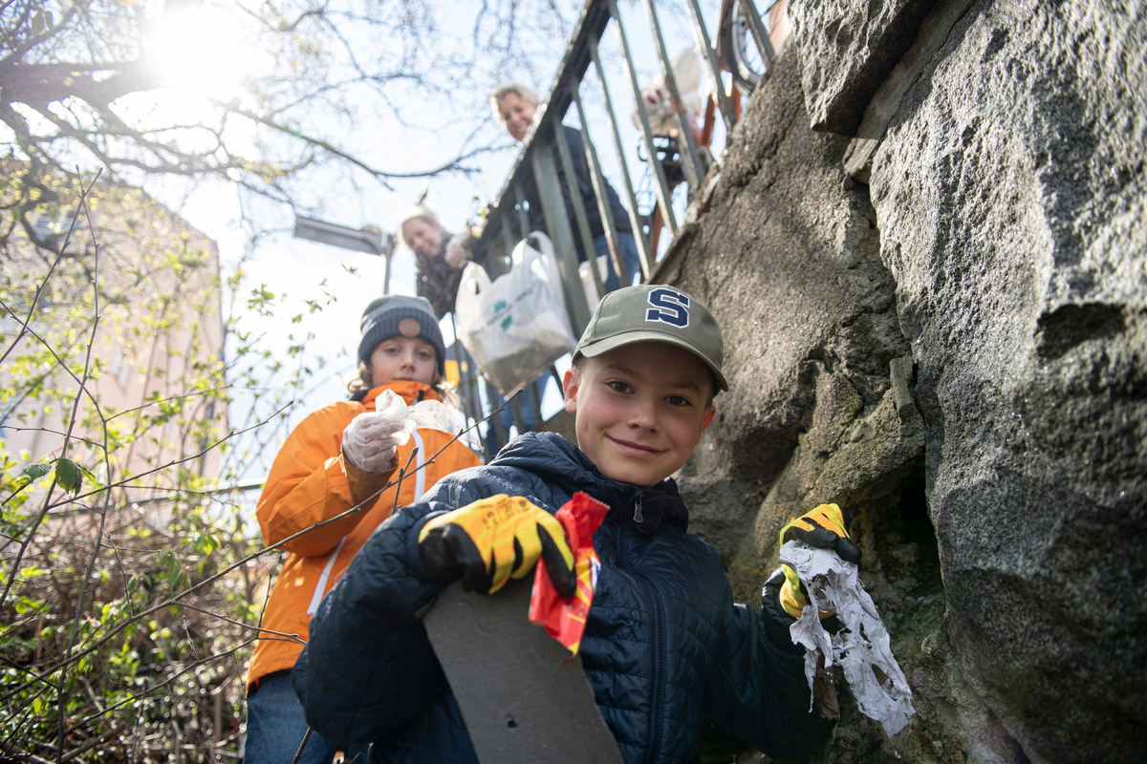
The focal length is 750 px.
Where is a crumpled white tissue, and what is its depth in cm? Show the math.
Pixel: (849, 639)
Edge pixels: (796, 541), (899, 729)
Size in pixels = √((899 − 796)² + (729 − 541)²) = 214 px
Actual size ≈ 25.0 cm
Depth = focal length × actual size ÷ size in pixels = 750 × 25.0 ÷ 214 = 87.6 cm
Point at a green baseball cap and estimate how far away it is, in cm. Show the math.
Pixel: (654, 325)
Edge pixels: (590, 319), (719, 333)
Size in pixels = √((719 − 590)² + (333 − 319)²) = 130 px
Actual size ≈ 17.9 cm
Depth = focal length × actual size ÷ size in pixels = 750 × 17.9 ÷ 130 = 103.3 cm
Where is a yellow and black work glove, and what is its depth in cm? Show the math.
Pixel: (497, 544)
Edge pixels: (419, 540), (573, 553)
Size in pixels = √((573 − 419)² + (553 − 540)²) = 155 px
Actual size ≈ 15.0 cm
Depth = focal length × actual size ÷ size in pixels = 750 × 15.0 ÷ 155 = 72.6 cm
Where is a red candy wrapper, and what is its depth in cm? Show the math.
Pixel: (585, 568)
Edge pixels: (568, 659), (587, 494)
Size in pixels = √((587 − 568)² + (659 − 494)²) = 166 px
Actual size ≈ 16.2 cm
Depth = focal length × actual size ÷ size in pixels = 750 × 16.2 ÷ 166 = 73.2 cm
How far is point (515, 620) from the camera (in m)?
0.756
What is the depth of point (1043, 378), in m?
0.662
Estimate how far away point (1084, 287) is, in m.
0.627
